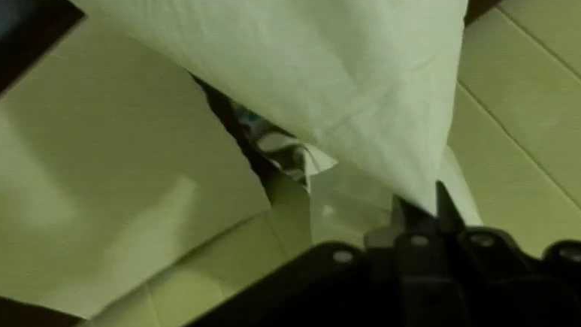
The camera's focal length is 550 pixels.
Is the surface at column 222, row 296 nearer to the camera than the surface at column 277, row 35, or the other way round?
=> surface at column 277, row 35
Who is nearer to the camera, the surface at column 380, row 42 or the surface at column 271, row 293?
=> surface at column 271, row 293
distance from camera to the tissue square located at column 306, row 2 (cm)?
=> 15.1
Would you say the surface at column 233, row 307 or the surface at column 540, row 30 is farther from the camera?
=> surface at column 540, row 30
